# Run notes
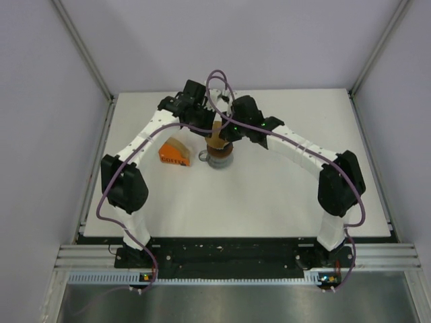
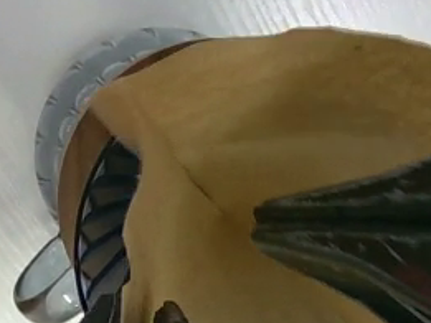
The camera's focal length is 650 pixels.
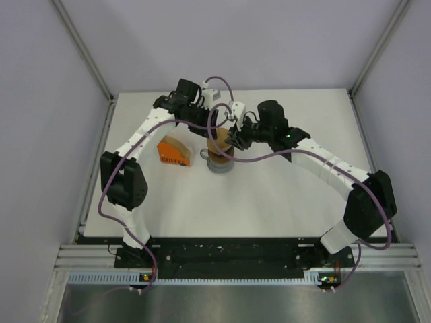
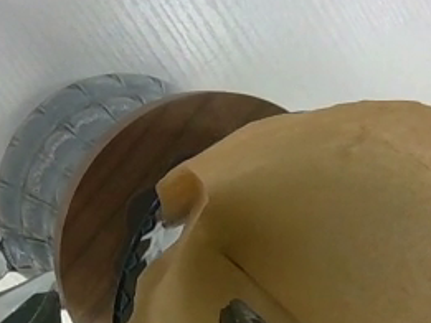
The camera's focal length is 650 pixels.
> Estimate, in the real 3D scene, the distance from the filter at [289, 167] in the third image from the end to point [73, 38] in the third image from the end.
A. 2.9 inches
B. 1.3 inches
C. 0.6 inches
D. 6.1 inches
D
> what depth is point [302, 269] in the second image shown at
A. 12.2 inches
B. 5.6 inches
B
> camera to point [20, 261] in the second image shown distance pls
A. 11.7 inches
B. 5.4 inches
A
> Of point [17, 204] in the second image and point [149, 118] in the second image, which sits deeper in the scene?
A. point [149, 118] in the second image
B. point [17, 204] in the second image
B
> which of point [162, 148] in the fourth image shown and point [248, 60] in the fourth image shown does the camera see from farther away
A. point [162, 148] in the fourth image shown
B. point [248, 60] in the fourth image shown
B
